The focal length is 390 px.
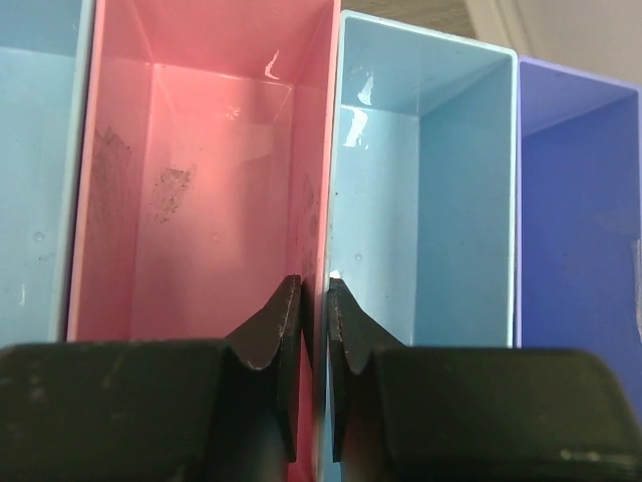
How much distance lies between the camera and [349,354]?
0.075 meters

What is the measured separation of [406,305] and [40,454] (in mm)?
203

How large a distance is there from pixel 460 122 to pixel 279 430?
0.582ft

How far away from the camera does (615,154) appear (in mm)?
195

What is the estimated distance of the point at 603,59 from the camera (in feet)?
0.860

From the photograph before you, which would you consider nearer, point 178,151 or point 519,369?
point 519,369

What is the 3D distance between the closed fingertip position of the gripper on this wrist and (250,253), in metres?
0.054

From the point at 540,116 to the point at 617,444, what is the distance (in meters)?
0.228

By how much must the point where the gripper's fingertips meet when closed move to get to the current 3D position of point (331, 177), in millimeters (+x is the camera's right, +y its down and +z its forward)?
(6, -40, -10)

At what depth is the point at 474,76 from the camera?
0.182m

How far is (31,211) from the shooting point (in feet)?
0.588

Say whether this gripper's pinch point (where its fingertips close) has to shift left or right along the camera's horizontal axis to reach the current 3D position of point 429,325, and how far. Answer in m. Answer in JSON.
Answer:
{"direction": "right", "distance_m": 0.060}

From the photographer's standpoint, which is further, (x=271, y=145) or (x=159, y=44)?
(x=271, y=145)

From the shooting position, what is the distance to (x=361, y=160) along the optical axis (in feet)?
0.723

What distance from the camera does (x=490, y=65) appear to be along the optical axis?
173 mm

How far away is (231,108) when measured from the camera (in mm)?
197

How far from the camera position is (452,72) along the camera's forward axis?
181 mm

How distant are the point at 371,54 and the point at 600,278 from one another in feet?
0.533

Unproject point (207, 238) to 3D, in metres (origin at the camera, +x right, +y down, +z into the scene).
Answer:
(-0.055, -0.001, 0.188)

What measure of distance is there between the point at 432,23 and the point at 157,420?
0.858ft

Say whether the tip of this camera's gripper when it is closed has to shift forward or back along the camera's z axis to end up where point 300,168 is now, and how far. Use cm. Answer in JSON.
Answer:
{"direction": "forward", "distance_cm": 2.8}

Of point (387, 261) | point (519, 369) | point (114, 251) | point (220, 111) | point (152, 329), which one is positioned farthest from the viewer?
point (387, 261)

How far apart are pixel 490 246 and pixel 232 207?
122mm

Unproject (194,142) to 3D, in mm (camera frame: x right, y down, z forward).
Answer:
(-63, -48, 192)

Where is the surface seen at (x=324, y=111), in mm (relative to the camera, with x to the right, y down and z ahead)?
(1, -47, 144)

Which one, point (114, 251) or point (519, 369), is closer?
point (519, 369)

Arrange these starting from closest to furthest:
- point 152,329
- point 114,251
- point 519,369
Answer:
1. point 519,369
2. point 114,251
3. point 152,329
